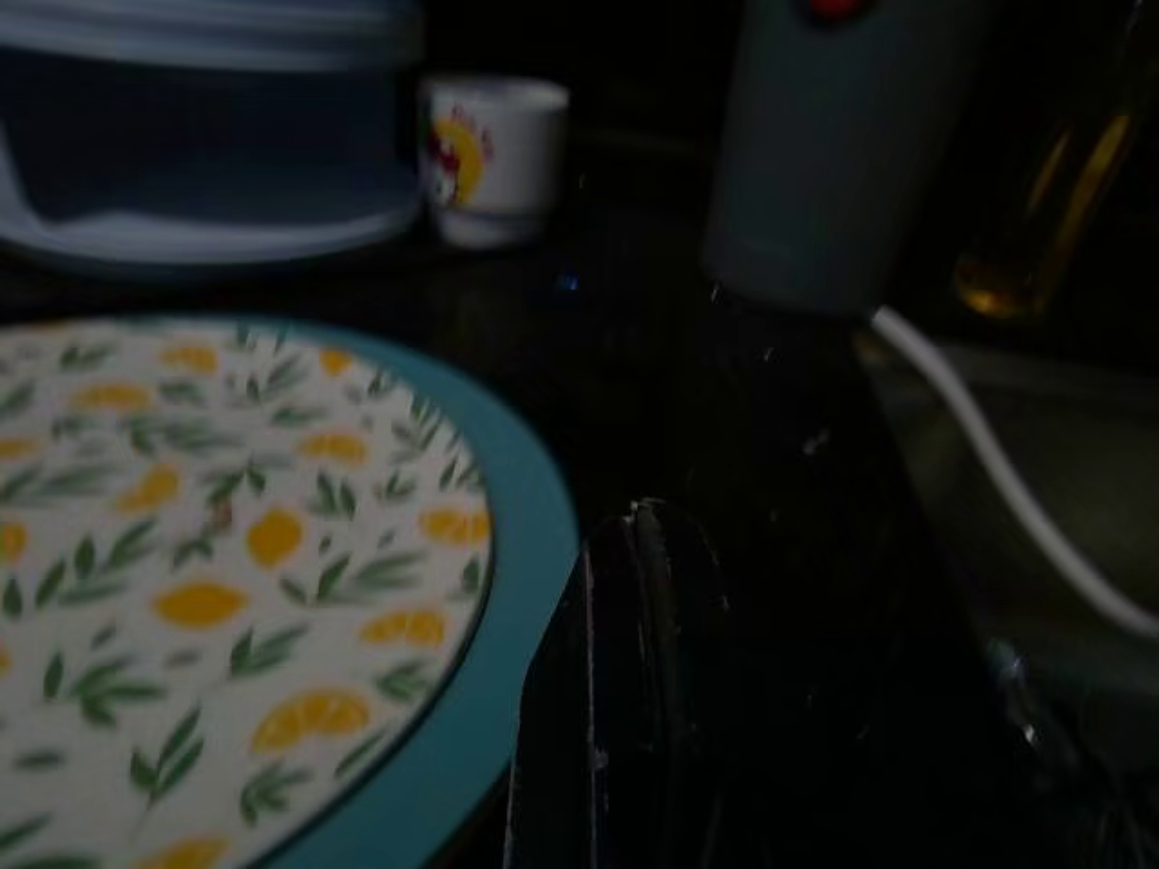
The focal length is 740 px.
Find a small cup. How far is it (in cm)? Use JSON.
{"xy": [493, 127], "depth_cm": 38.2}
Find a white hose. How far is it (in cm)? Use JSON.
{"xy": [1083, 578], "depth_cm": 37.1}
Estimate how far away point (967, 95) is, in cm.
34.9
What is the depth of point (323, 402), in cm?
22.8
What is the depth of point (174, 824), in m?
0.114
